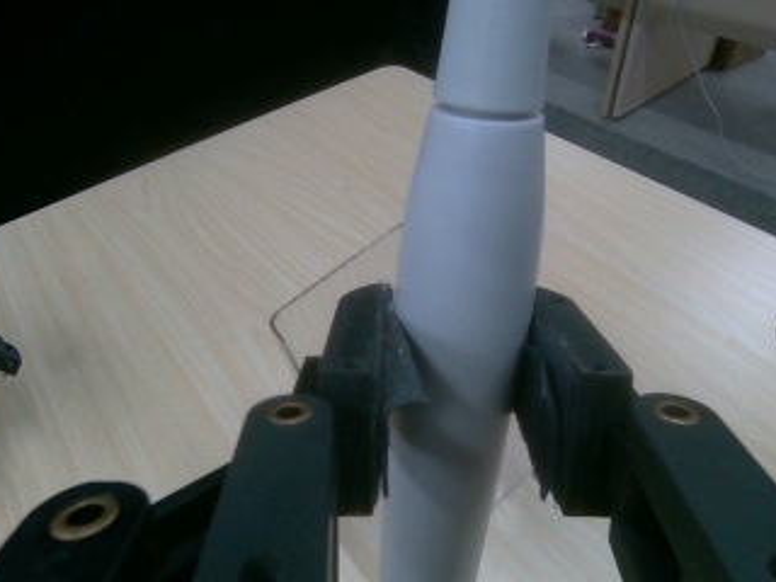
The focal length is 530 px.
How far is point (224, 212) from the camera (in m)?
0.477
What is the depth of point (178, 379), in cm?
35.5
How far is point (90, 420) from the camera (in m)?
0.337
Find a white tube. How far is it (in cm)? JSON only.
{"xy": [471, 229], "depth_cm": 8.1}
